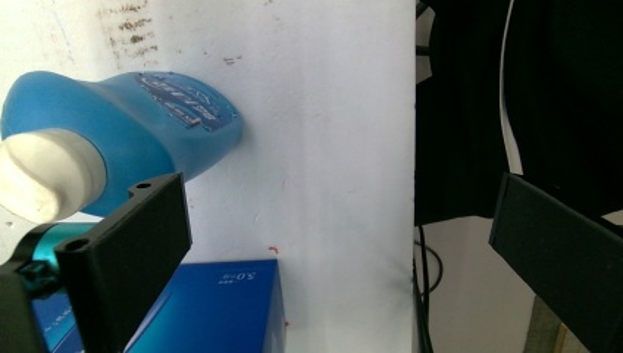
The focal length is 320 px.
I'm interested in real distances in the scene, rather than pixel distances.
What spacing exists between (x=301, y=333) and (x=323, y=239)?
12.4 cm

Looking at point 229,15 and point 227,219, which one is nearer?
point 229,15

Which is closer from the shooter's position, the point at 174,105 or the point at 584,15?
the point at 174,105

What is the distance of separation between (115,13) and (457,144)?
382 mm

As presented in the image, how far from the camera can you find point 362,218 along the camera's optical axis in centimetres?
32.5

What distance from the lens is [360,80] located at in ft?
0.931

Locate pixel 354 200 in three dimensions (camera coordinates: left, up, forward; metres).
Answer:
(-0.043, -0.024, 0.319)

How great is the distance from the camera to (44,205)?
10.3cm

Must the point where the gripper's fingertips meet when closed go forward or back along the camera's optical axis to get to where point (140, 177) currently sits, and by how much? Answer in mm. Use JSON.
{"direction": "forward", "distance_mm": 22}

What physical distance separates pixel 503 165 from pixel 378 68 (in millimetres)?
222

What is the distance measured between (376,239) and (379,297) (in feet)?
0.243

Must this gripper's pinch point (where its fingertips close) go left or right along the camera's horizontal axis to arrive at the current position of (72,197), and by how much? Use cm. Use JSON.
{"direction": "left", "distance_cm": 9.1}

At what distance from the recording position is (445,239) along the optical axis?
109.5 centimetres

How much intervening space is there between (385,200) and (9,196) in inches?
10.90

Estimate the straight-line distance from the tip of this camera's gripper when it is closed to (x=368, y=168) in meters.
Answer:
0.202

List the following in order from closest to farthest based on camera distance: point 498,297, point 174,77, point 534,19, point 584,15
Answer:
point 174,77 < point 584,15 < point 534,19 < point 498,297

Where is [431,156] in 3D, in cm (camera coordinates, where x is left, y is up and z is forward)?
(-15.3, 2.6, 40.8)

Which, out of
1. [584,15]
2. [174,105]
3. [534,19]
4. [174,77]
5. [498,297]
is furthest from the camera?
[498,297]

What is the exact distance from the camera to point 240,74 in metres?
0.282

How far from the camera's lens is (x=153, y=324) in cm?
25.6

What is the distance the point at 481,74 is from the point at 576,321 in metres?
0.361

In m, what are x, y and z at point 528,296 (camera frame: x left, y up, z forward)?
(-0.801, -0.442, 1.169)

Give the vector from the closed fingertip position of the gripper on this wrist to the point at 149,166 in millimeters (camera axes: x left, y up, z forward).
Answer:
(81, 6, 27)

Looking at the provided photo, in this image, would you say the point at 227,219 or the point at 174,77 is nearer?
the point at 174,77

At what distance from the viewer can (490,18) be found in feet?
1.158

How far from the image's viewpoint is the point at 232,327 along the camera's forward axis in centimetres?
24.7

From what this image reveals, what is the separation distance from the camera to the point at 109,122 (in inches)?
5.16
